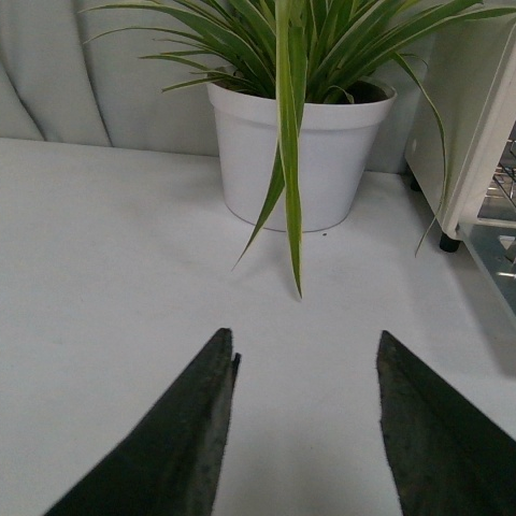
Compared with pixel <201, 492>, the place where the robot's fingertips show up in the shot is higher.
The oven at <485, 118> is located 31.1 centimeters from the end effector's fingertips.
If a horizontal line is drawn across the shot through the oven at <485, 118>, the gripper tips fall below it.
